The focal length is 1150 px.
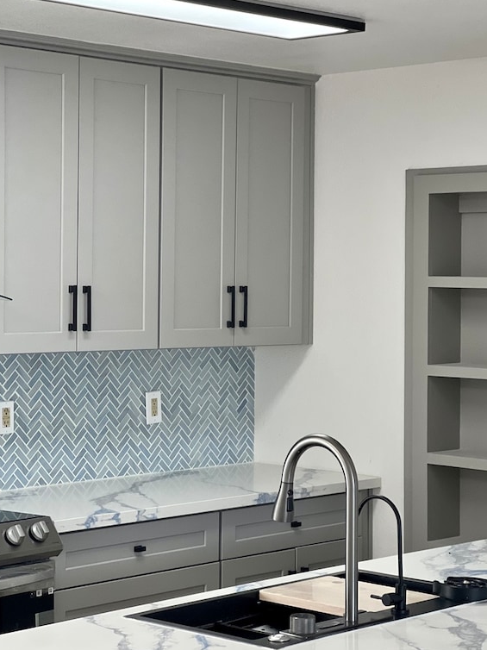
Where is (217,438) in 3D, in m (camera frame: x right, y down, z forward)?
(-0.11, 0.48, 4.88)

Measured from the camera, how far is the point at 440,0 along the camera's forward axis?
329 centimetres

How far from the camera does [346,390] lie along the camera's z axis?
4.67 meters

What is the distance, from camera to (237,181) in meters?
4.46

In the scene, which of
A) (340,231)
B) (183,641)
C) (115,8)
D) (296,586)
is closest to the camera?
(183,641)

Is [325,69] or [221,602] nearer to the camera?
[221,602]

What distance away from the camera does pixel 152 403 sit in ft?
15.2

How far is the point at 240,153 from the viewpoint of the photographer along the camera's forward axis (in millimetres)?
4461

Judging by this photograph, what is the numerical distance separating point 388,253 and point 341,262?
0.23 meters

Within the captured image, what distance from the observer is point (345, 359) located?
184 inches

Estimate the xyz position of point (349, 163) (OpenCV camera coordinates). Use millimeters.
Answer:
(428, -652, 4648)

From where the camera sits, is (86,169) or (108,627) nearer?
(108,627)

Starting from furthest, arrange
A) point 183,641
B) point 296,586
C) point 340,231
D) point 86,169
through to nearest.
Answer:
point 340,231, point 86,169, point 296,586, point 183,641

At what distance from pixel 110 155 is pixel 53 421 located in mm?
1026

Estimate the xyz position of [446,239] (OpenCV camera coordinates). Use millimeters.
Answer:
(802, -338, 4549)

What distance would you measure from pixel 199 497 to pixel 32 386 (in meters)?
0.76

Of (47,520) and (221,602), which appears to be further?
(47,520)

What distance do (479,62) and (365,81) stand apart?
51 cm

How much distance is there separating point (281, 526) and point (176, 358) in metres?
0.88

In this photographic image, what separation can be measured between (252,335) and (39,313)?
1.00m

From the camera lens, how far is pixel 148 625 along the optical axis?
7.66ft

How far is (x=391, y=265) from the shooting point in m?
4.52

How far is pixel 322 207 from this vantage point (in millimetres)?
4735
